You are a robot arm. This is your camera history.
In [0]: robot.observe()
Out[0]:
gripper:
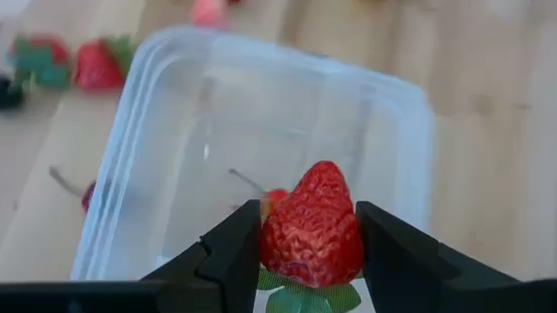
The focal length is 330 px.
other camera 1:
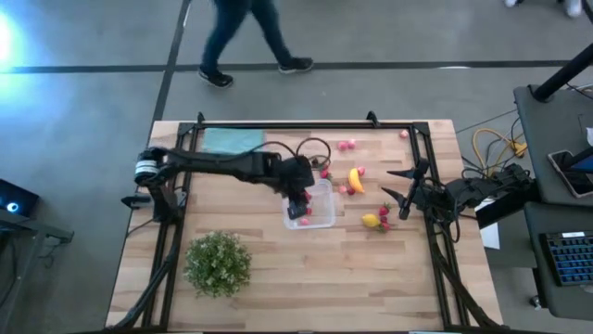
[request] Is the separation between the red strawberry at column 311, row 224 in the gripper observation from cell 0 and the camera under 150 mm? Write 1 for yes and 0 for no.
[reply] 1
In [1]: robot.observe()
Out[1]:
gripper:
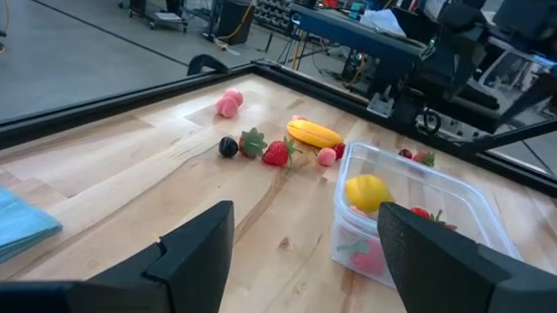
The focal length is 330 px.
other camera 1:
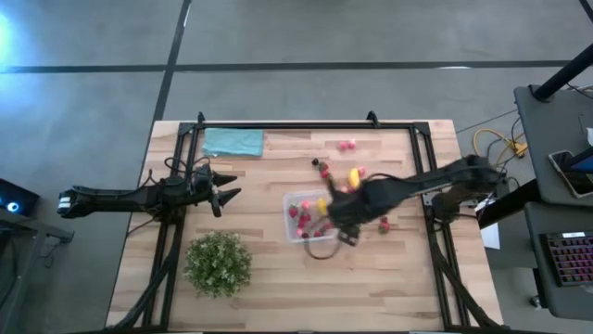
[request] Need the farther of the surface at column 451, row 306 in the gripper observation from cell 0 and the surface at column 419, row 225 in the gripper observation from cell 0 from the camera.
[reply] Looks like the surface at column 419, row 225 in the gripper observation from cell 0.
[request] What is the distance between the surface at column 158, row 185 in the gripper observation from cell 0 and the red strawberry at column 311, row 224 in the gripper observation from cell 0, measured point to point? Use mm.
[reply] That's roughly 169 mm.
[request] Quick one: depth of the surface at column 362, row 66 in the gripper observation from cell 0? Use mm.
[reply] Around 270 mm.
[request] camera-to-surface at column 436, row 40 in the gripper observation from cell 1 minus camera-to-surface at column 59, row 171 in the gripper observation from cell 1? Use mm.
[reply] By about 273 mm.
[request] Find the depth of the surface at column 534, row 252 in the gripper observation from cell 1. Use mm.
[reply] Close to 472 mm.
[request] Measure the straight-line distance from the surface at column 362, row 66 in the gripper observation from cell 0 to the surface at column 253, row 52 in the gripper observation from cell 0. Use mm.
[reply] Just about 90 mm.
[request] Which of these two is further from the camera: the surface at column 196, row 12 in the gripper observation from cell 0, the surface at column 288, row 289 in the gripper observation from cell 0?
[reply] I'd go with the surface at column 196, row 12 in the gripper observation from cell 0.
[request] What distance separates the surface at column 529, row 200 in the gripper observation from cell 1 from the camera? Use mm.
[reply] Roughly 634 mm.
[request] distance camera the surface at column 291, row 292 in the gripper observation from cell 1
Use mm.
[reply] It's roughly 278 mm from the lens.
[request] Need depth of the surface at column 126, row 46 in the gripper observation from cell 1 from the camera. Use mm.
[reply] The surface at column 126, row 46 in the gripper observation from cell 1 sits about 2922 mm away.
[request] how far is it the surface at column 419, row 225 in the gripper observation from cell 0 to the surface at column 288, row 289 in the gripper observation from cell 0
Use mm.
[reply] Just about 191 mm.
